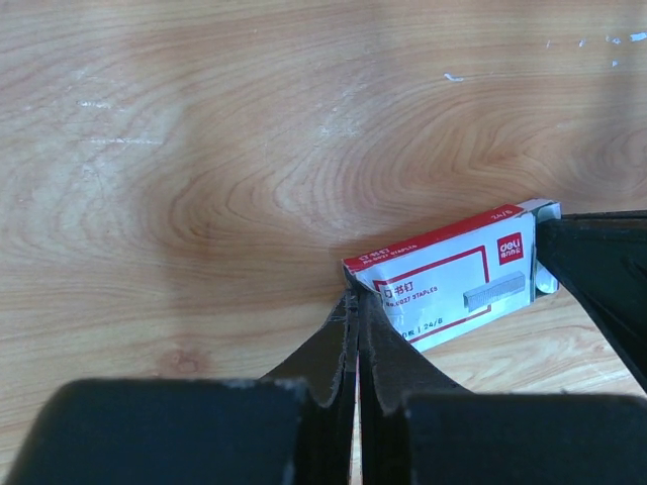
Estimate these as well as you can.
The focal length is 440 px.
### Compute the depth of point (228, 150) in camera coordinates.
12.7 centimetres

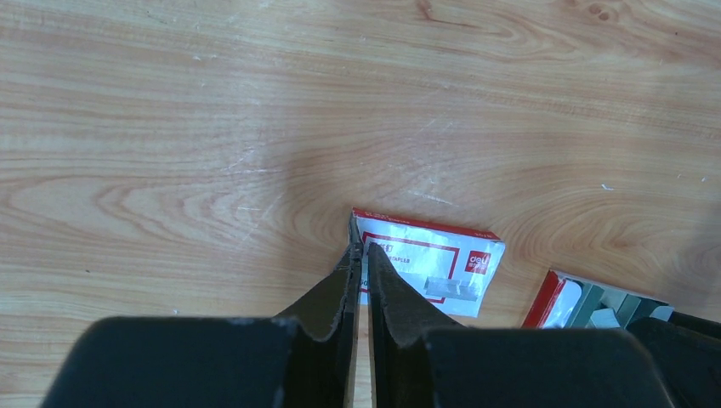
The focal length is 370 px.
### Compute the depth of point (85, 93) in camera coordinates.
13.2 centimetres

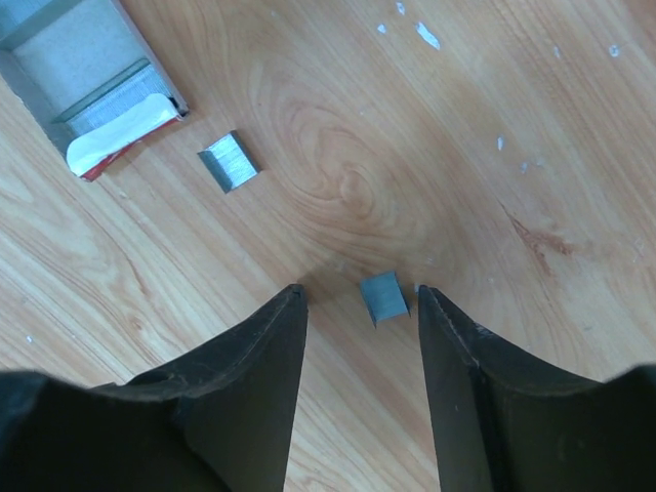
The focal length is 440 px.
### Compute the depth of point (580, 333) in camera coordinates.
14.8 centimetres

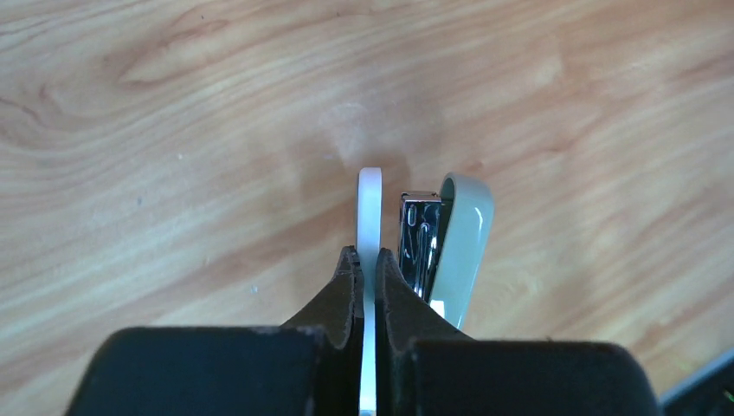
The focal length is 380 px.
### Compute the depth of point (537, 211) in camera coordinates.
22.7 centimetres

